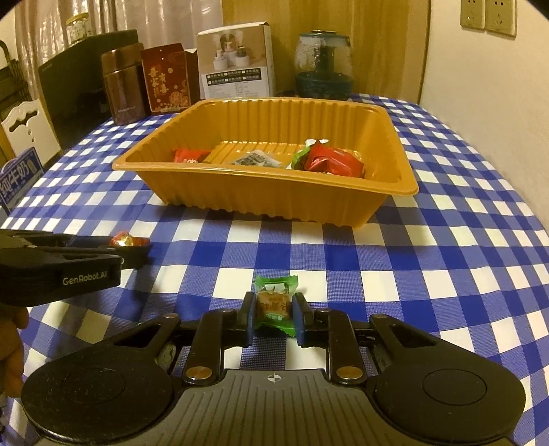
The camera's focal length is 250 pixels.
Quick one: depth of the point at (144, 122)?
1) 18.9 inches
2) 38.1 inches

1

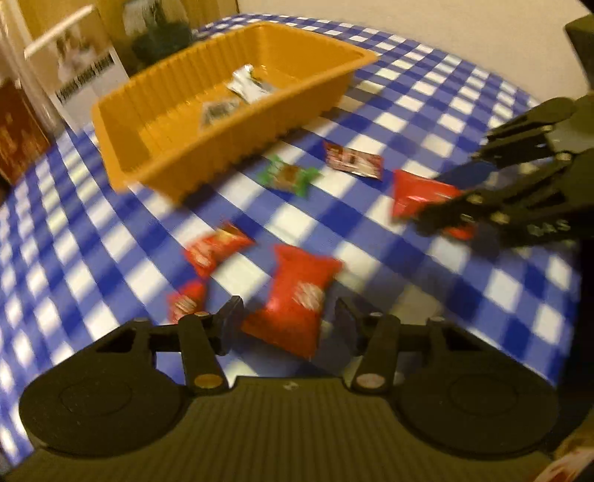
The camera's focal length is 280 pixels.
Quick one: depth of the point at (385, 82)?
1) 5.7 inches
2) 12.1 inches

2

